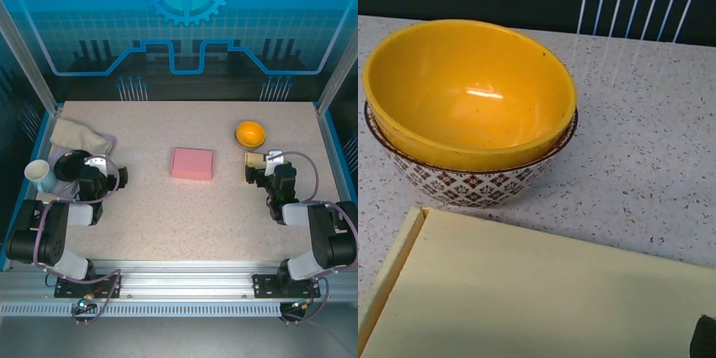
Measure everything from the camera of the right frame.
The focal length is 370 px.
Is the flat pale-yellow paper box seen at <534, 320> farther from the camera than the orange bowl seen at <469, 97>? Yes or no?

No.

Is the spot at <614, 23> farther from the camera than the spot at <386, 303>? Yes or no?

Yes.

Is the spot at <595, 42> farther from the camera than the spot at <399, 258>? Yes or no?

Yes.

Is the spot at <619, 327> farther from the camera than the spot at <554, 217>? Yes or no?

No.

